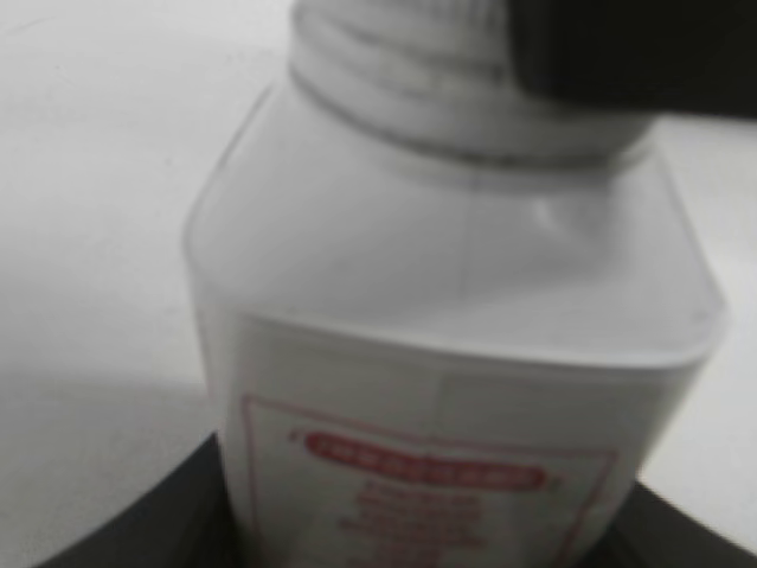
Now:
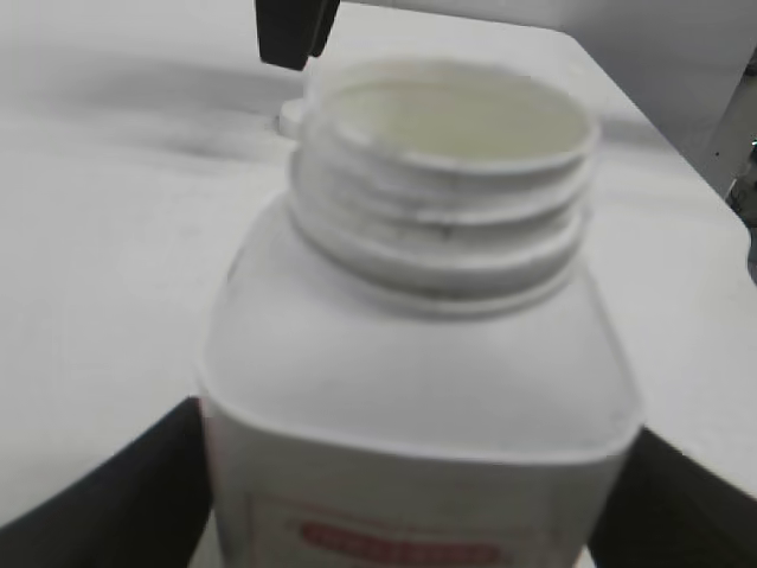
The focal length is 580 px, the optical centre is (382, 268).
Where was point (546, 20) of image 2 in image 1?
out of view
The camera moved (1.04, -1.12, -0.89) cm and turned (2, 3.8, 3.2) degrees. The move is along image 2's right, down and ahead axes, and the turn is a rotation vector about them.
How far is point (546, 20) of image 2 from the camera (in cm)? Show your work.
Match in image 1: out of view, so can't triangulate
Depth by eye ≈ 55.8 cm
